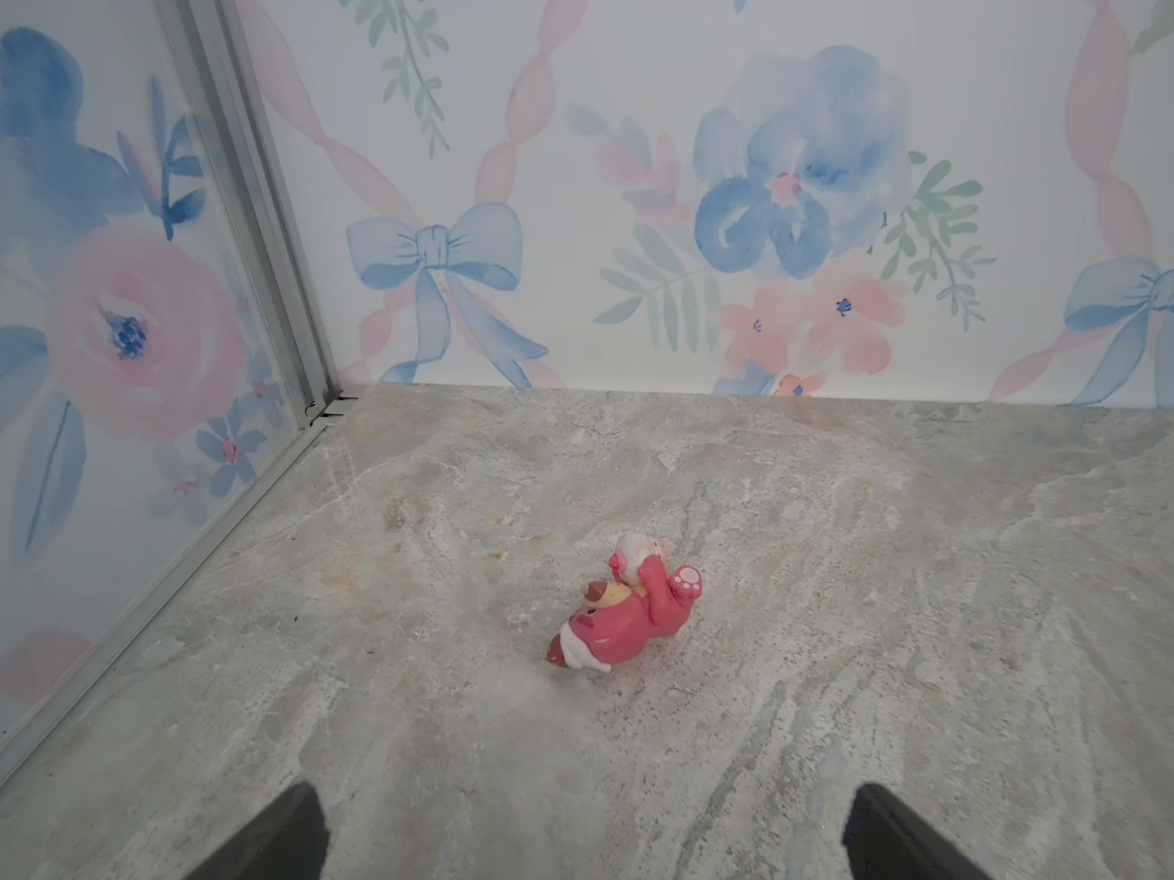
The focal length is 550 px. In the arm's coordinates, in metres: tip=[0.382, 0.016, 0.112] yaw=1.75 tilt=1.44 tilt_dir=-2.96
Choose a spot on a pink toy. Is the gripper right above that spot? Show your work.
Pink toy: pixel (626, 611)
Going straight down, the gripper lands: below the picture
Gap right in the picture ≈ 0.015 m
Gap up in the picture ≈ 0.112 m
Picture right, in the arm's axes = (cos(yaw), sin(yaw)) = (cos(1.75), sin(1.75)) = (-0.178, 0.984)
Picture up, in the arm's axes = (-sin(yaw), cos(yaw)) = (-0.984, -0.178)
Move = gap right × picture right + gap up × picture up = 0.015 × (-0.178, 0.984) + 0.112 × (-0.984, -0.178) = (-0.113, -0.005) m
Target = tip + move = (0.382, 0.016) + (-0.113, -0.005) = (0.269, 0.011) m
Length of the move = √((-0.113)² + (-0.005)²) = 0.113 m
Lined up (within 0.02 m)? 0.113 ≥ 0.02, so no
